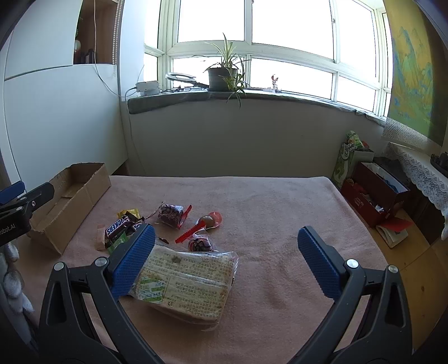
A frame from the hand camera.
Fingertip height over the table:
12.0 cm
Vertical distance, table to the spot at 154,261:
5.3 cm
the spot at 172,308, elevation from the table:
4.1 cm
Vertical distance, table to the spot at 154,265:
5.2 cm
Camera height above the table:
21.6 cm
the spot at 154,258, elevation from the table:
5.4 cm
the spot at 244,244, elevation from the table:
0.0 cm
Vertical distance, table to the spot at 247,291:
0.0 cm
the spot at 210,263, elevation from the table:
4.9 cm
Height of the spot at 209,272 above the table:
4.7 cm
